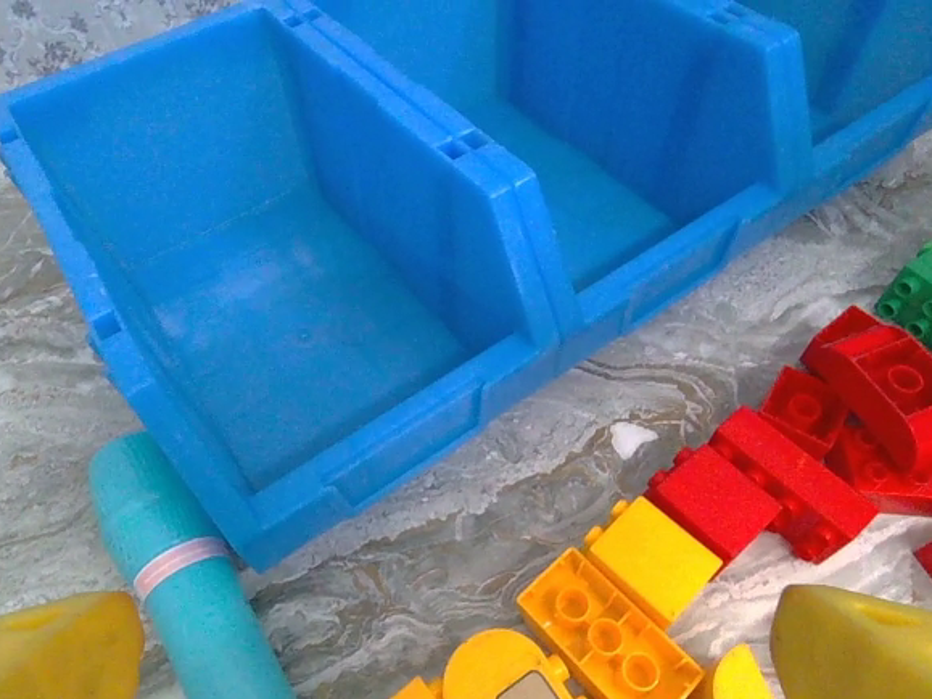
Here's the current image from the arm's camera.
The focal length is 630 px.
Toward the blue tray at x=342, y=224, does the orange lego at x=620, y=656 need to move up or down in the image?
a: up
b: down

a: up

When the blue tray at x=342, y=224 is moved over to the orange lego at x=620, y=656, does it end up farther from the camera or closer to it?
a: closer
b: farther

a: closer

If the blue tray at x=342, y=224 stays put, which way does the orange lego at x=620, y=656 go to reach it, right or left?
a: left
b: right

a: left

